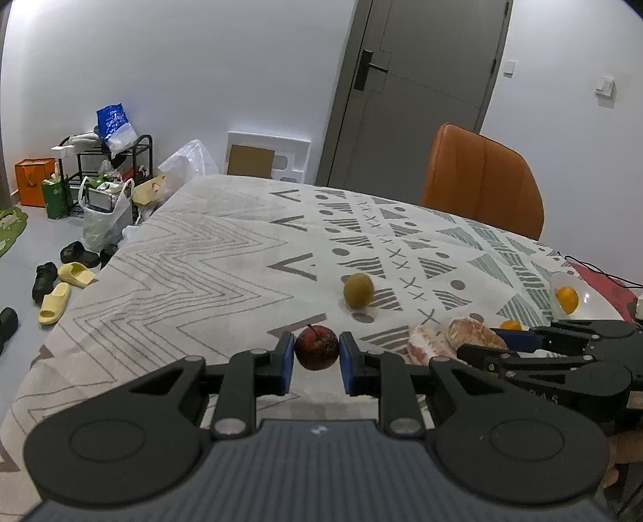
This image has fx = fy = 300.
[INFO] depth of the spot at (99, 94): 1200 mm
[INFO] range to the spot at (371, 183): 1669 mm
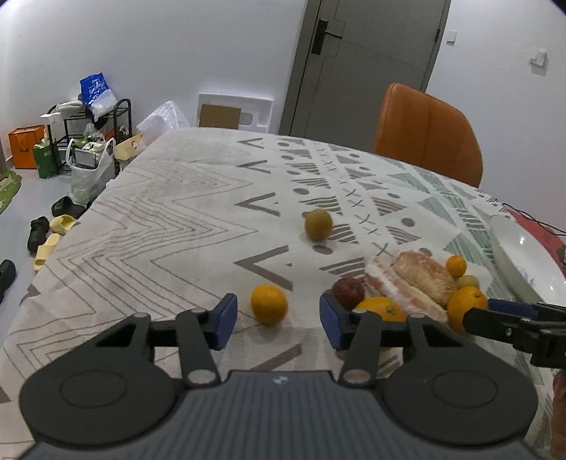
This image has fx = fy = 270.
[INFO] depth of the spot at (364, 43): 1239 mm
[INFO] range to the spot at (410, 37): 1187 mm
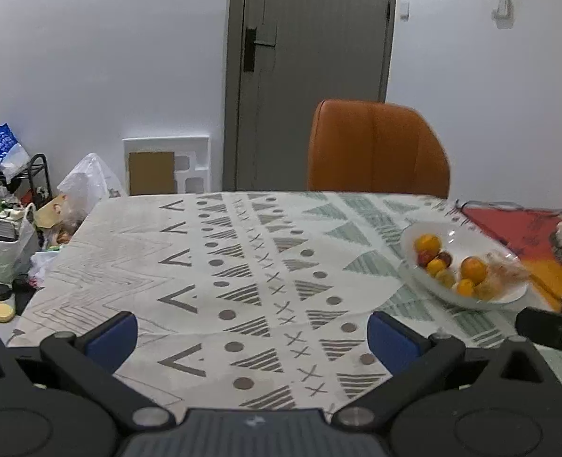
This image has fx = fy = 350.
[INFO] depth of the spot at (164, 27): 1437 mm
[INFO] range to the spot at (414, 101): 1570 mm
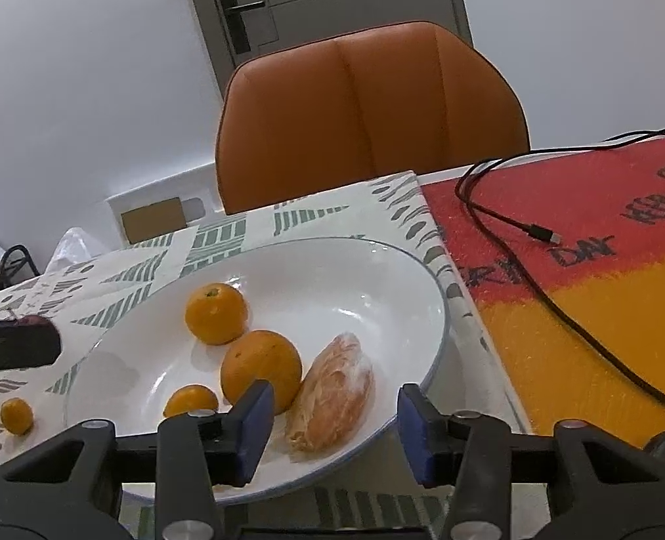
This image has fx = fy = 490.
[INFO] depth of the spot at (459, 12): 1488 mm
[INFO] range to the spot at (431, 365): 188 mm
